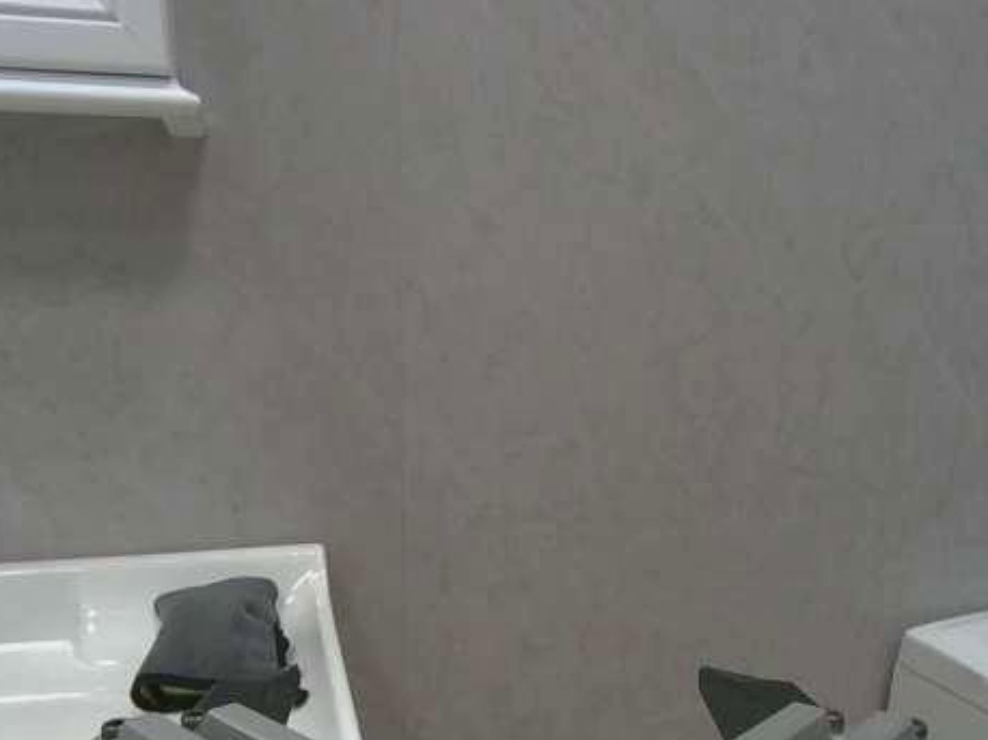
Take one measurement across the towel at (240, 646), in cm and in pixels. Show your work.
Actual size ≈ 10.8 cm
Endpoints: (153, 640), (293, 651)
Apparent size = √((293 − 153)² + (651 − 640)²) = 140 px
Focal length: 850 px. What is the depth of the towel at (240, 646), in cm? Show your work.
Distance = focal length × actual size / apparent size = 850 × 10.8 / 140 = 65.6 cm
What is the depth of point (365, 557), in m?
0.83
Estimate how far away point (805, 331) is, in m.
0.87
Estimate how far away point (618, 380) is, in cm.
84.2
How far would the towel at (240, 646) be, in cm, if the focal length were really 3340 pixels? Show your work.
Distance = focal length × actual size / apparent size = 3340 × 10.8 / 140 = 257.7 cm
